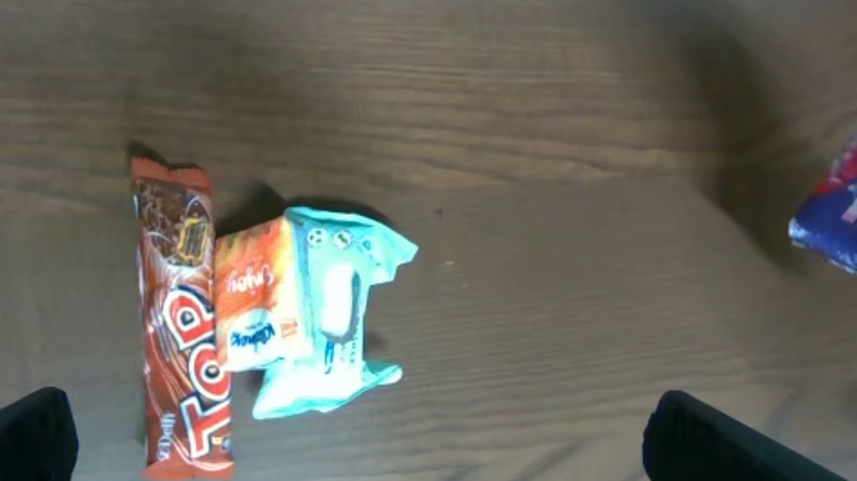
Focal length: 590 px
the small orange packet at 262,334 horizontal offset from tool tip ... Left 4.9 centimeters.
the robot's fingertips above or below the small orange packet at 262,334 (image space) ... Below.
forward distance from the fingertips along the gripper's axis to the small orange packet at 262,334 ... 17.5 centimeters.
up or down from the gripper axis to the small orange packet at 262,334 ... Down.
